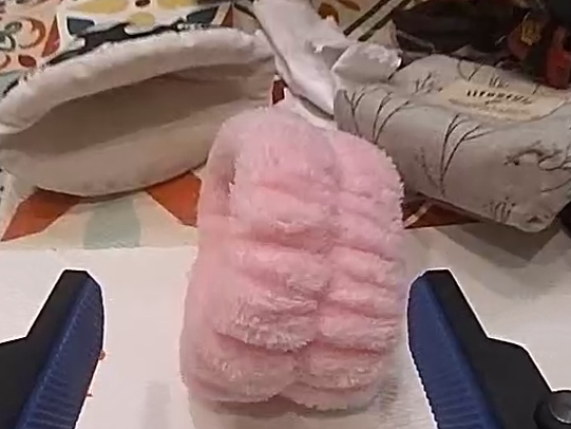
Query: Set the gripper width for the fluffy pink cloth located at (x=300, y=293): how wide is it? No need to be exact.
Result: 0.05 metres
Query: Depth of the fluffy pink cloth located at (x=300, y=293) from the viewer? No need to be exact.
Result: 0.15 metres
